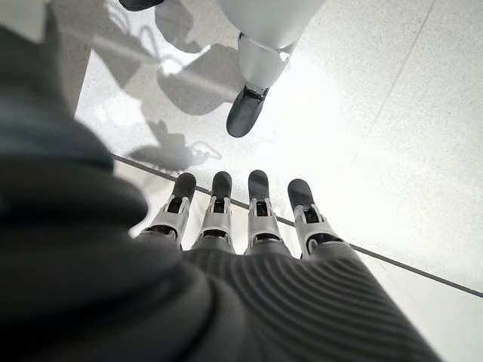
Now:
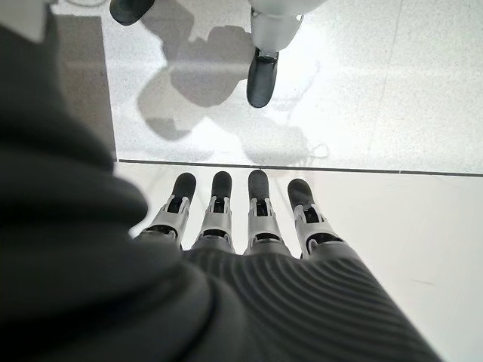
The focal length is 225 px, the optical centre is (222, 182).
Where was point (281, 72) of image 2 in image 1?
[265, 112]
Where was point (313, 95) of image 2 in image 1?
[289, 144]
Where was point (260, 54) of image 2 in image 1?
[248, 87]
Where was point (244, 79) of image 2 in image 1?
[229, 103]
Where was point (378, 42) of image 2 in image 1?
[360, 116]
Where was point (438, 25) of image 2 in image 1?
[419, 119]
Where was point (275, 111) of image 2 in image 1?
[249, 147]
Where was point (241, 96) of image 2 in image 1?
[221, 120]
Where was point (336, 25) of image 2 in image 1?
[327, 87]
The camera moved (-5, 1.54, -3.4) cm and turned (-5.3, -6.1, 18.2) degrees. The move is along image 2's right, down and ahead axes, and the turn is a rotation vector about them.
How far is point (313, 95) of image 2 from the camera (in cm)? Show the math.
Match in image 1: (289, 144)
Lens distortion: small
Without the rotation = (289, 144) rotated by (5.3, 6.1, -18.2) degrees = (298, 96)
Parallax in x = 298 - 313 = -15 px
Pixels from centre = 298 - 222 = 76 px
Depth = (focal length * move right - pixels from centre * move ahead) / parallax = (225 * (-5) - 76 * (-3.4)) / (-15) = (-1125 - (-258.4)) / (-15) = -866.6 / (-15) = 57.8 cm
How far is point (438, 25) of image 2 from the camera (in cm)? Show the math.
Match in image 1: (419, 119)
Lens distortion: too large to triangulate
Depth by eye: about 51.1 cm
